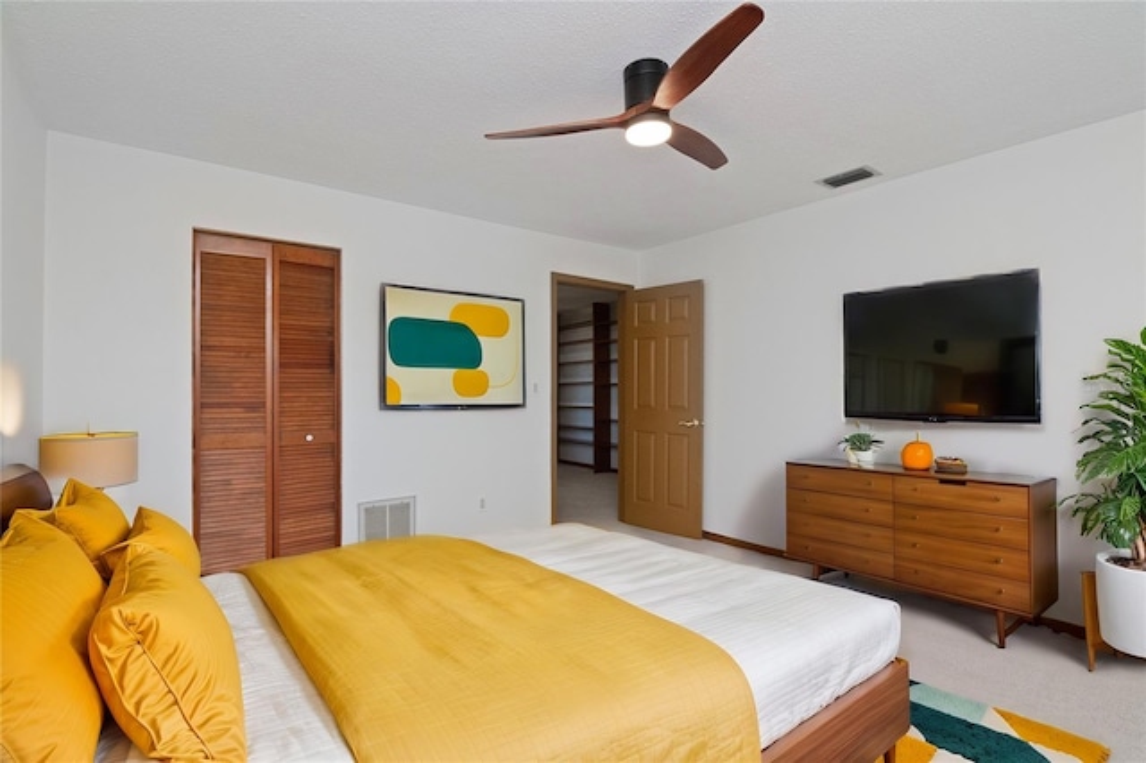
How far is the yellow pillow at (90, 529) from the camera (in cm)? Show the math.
Edges: (69, 479), (106, 580)
Real size ≈ 30.8 cm
Apparent size = √((106 - 69)² + (580 - 479)²) = 108 px
Focal length ≈ 580 px
Depth = focal length · real size / apparent size = 580 · 30.8 / 108 = 165.4 cm
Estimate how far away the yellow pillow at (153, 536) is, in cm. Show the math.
Edges: (103, 555), (200, 554)
Real size ≈ 29.5 cm
Apparent size = √((200 - 103)² + (555 - 554)²) = 97 px
Depth = focal length · real size / apparent size = 580 · 29.5 / 97 = 176.4 cm
